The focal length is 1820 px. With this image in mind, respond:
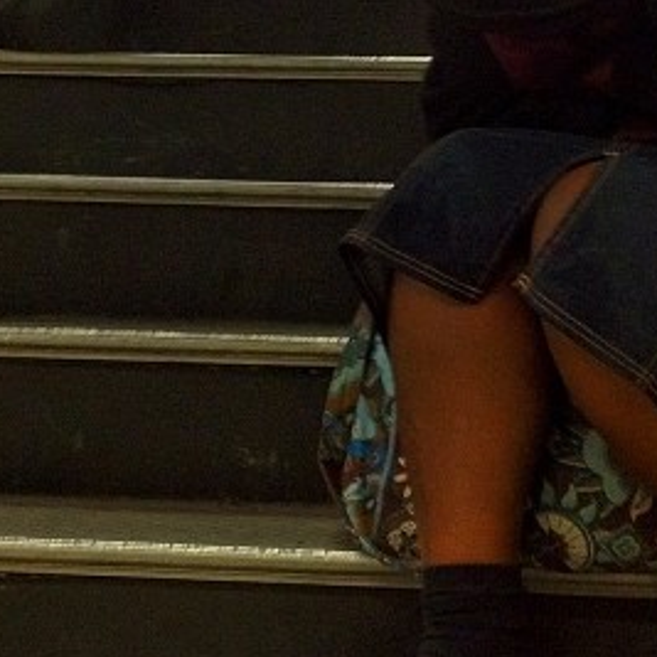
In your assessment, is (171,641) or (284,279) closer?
(171,641)

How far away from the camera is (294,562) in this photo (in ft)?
4.94

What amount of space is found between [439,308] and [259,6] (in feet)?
3.74

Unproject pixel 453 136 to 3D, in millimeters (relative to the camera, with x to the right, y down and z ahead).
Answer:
(99, -151, 1424)

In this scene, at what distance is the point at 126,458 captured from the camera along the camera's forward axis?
1784 mm

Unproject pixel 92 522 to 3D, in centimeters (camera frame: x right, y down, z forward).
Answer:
(-21, 17, 163)

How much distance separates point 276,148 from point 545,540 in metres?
0.86

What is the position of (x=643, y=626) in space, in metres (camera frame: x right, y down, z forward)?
(0.25, 0.24, 1.48)

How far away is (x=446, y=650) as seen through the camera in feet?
4.42

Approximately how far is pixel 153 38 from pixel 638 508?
120 centimetres

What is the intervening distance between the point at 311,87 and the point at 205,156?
0.15 metres

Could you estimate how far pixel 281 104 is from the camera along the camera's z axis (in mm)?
2165

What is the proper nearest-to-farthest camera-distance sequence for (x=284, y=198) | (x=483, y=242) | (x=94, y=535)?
1. (x=483, y=242)
2. (x=94, y=535)
3. (x=284, y=198)

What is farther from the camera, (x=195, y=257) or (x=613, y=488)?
(x=195, y=257)

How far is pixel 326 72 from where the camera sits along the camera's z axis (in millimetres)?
2166

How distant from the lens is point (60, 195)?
198 cm

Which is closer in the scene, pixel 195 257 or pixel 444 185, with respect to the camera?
pixel 444 185

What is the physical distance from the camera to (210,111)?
7.14 ft

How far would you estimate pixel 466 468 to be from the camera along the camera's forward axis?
1.35 m

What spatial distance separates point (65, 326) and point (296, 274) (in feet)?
0.87

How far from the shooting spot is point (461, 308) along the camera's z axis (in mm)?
1348

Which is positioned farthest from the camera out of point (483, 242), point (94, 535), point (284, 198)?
point (284, 198)

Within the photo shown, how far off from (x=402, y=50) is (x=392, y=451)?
101 centimetres
